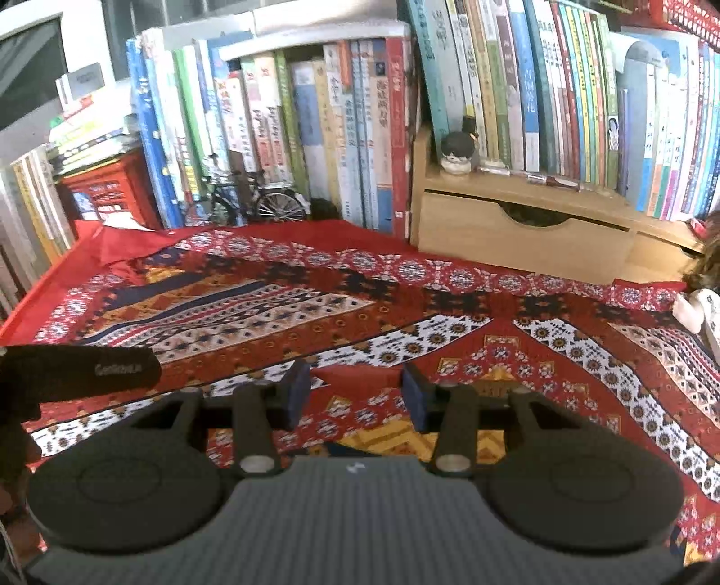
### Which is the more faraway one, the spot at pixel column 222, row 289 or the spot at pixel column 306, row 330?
the spot at pixel column 222, row 289

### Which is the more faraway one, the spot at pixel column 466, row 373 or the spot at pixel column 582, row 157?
the spot at pixel column 582, row 157

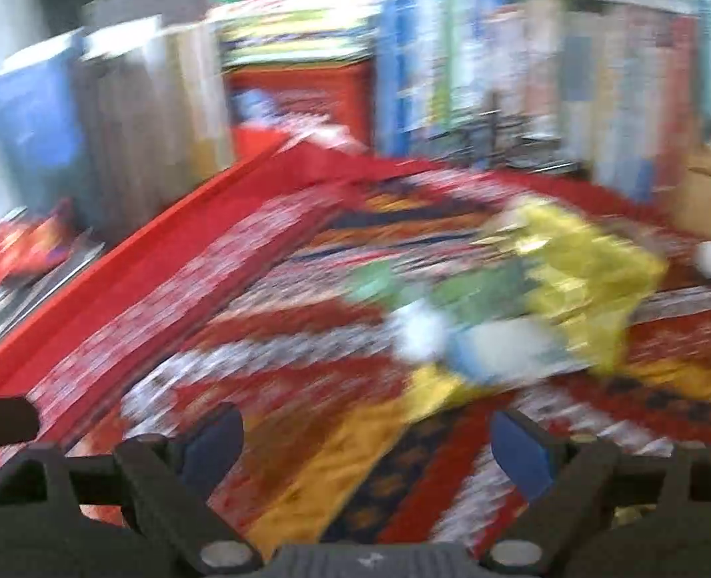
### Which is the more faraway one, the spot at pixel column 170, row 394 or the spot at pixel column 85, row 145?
the spot at pixel column 85, row 145

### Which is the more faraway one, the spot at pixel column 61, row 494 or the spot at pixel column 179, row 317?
the spot at pixel column 179, row 317

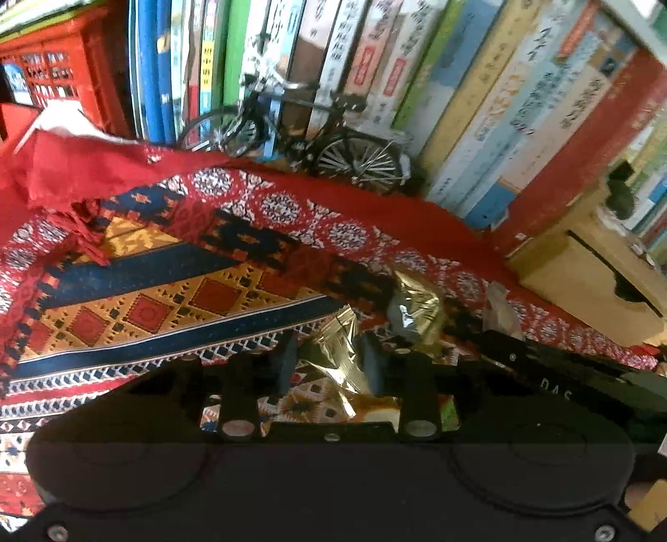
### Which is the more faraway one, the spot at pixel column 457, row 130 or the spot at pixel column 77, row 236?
the spot at pixel column 457, row 130

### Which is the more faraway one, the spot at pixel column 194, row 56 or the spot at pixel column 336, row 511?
the spot at pixel column 194, row 56

